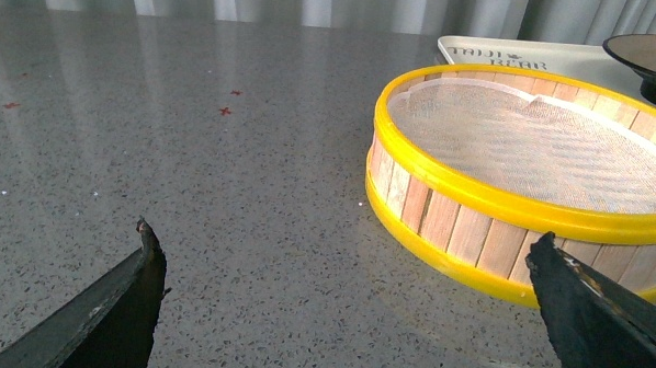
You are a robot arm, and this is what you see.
- How much reach is still needed along the approach axis to get level with the yellow-rimmed bamboo steamer at (492, 157)? Use centimetres. Answer in JSON.
- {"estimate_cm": 20.9}
- How far laterally do the gripper fingers have to travel to be aligned with the yellow-rimmed bamboo steamer at (492, 157)? Use centimetres. Answer in JSON. Count right as positive.
- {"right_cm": 13.3}
